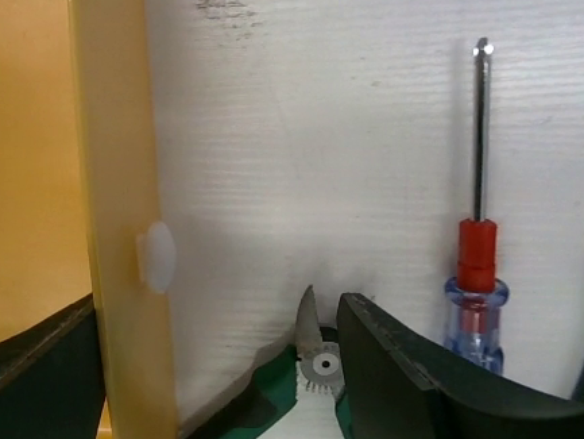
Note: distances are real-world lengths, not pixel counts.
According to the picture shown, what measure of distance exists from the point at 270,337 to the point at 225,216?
49mm

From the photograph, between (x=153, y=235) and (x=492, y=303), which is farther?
(x=492, y=303)

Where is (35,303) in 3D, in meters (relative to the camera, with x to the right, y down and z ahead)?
(-0.096, 0.031, 0.189)

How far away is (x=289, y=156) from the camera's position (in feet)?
0.586

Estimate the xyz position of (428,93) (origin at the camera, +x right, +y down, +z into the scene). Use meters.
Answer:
(0.043, -0.040, 0.174)

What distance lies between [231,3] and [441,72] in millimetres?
69

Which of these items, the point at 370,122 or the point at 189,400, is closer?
the point at 370,122

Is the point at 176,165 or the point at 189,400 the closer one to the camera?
the point at 176,165

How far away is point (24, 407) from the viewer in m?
0.083

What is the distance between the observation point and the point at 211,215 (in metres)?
0.184

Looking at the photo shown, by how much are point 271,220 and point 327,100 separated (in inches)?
1.74

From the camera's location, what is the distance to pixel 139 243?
0.150m

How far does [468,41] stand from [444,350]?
4.27 inches

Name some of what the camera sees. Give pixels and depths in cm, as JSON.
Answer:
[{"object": "yellow plastic drawer", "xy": [111, 180], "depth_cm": 12.8}]

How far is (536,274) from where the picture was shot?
0.191m

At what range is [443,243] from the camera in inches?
7.38

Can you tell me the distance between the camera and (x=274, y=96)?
17.3 cm

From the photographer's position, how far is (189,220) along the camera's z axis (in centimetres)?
18.4
